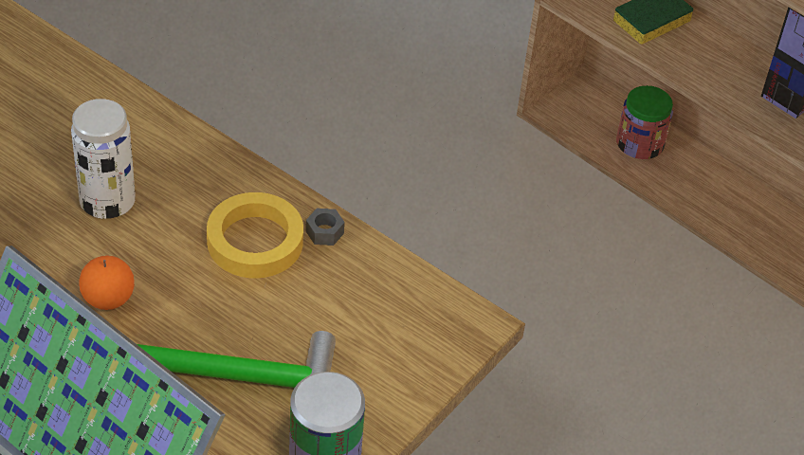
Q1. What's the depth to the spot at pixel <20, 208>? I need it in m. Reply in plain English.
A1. About 1.96 metres from the camera.

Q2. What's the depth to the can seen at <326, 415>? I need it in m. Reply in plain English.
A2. Roughly 1.66 metres.

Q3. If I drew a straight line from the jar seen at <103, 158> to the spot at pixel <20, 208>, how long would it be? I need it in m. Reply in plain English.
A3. About 0.15 metres, straight-line.

